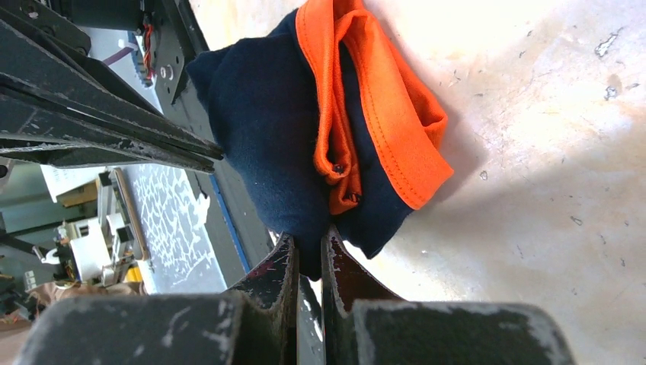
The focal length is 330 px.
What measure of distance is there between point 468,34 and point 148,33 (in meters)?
0.30

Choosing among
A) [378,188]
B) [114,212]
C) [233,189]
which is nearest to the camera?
[378,188]

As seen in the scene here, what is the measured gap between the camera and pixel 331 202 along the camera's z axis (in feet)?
0.44

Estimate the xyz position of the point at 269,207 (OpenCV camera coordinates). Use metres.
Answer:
(-0.021, 0.009, 0.128)

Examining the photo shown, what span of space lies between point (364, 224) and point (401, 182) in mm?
27

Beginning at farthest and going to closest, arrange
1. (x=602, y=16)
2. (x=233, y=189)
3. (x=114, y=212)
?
(x=114, y=212) → (x=233, y=189) → (x=602, y=16)

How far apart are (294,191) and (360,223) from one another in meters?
0.03

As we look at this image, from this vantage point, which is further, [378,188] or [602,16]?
[378,188]

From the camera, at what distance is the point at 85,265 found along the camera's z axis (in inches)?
34.01

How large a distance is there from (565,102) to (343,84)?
74 millimetres

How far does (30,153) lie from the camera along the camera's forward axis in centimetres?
13.3

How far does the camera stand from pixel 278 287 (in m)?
0.08

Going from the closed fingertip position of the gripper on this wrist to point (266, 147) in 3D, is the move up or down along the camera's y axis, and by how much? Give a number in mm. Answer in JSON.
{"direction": "up", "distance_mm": 34}

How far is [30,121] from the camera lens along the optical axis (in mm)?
94

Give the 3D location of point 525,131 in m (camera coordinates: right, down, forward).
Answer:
(0.061, -0.016, 0.099)

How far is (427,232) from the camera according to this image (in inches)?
5.27

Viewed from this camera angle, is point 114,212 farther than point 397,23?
Yes

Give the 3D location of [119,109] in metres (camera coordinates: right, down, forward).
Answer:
(-0.065, -0.024, 0.104)

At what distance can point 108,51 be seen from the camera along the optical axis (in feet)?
1.42

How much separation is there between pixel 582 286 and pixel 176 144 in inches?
5.38

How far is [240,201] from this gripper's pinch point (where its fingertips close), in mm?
125

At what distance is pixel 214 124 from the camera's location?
131mm

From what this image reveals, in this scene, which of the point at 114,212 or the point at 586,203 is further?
the point at 114,212

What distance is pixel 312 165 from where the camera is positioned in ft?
0.43

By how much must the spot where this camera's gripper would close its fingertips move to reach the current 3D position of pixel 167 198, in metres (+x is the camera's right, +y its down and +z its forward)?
(-0.184, -0.003, 0.247)

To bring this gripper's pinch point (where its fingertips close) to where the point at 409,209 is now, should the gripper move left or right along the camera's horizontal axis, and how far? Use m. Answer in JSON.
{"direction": "right", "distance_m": 0.035}

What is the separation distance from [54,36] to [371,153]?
0.448 ft
